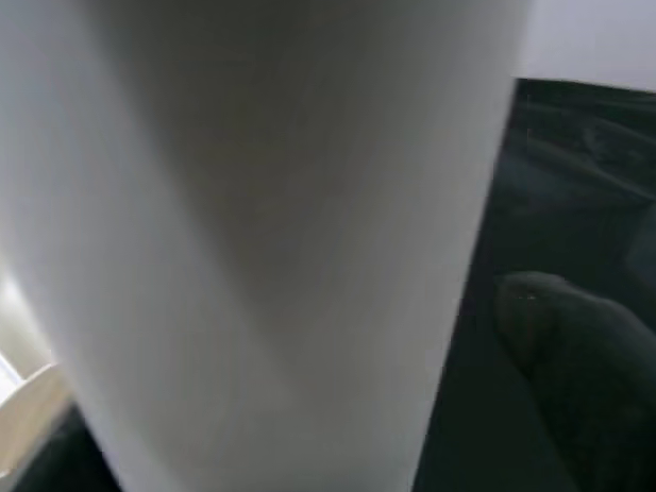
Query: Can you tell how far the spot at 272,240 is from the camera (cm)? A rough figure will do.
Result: Approximately 4 cm
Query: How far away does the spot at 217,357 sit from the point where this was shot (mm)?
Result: Approximately 46 mm
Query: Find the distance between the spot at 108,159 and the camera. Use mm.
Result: Approximately 36 mm
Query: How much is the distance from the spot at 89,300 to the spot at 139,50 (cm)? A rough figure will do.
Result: Approximately 3 cm
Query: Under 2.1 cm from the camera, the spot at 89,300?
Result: Nope
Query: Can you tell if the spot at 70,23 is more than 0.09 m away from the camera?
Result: Nope
